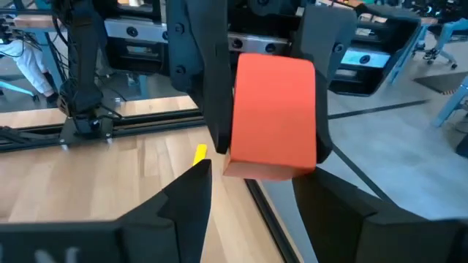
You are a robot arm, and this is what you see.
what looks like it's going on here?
two robot grippers seem to be handing over a reddish-orange block.

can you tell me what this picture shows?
a wrist camera view of black gripper fingers near a reddish-orange block, with another robot gripper, a wooden table and a grey floor behind it.

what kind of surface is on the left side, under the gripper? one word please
table

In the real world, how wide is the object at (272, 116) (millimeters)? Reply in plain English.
The real-world width of the object at (272, 116) is close to 32 mm.

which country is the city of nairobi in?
kenya

